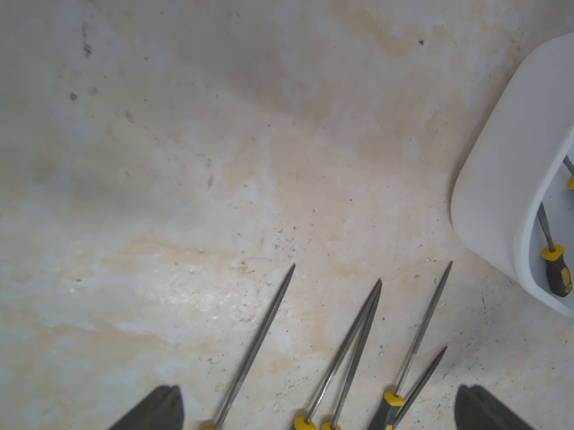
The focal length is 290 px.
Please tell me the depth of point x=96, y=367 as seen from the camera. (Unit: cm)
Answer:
I'd estimate 15.8 centimetres.
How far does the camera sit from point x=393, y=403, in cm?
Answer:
About 23.2 centimetres from the camera.
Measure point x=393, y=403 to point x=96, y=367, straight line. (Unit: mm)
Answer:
Approximately 212 millimetres.
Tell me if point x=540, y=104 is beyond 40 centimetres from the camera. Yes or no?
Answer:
No.
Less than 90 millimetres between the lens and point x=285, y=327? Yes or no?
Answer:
No.
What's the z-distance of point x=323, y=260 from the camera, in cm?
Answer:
It's 18.4 centimetres away.
